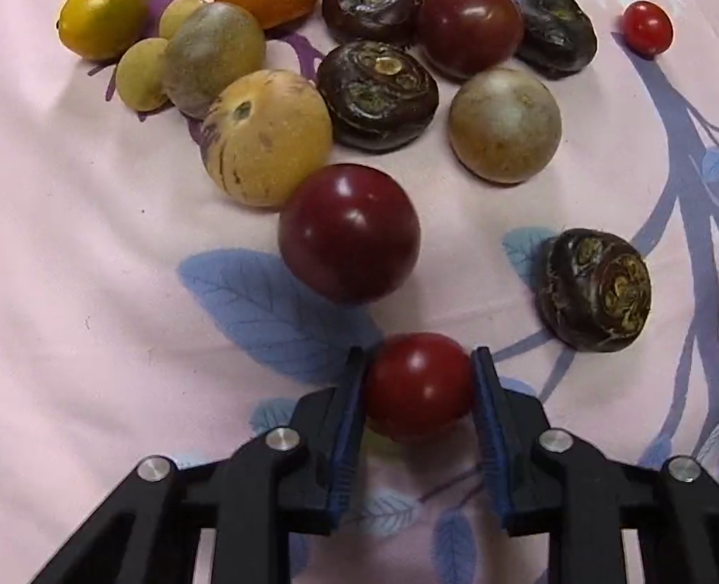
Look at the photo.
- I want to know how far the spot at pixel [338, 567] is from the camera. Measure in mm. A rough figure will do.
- 111 mm.
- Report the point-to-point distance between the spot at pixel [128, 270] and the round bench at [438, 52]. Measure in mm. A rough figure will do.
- Not in frame.
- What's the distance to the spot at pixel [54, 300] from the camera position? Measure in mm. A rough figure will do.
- 130 mm.
